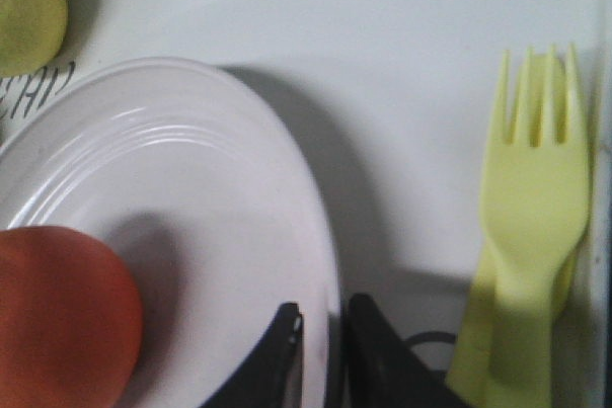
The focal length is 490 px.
How far ahead of your fingertips is the plate seen at (160, 158), counting only the way the gripper faces, in centimetres?
7.6 centimeters
How should the TCP move vertically in its camera image, up or down, to point straight at the plate seen at (160, 158)?
Up
The gripper needs to line up with the plate seen at (160, 158); what side-to-side move does that take, in centimetres?
6.0 centimeters to the left
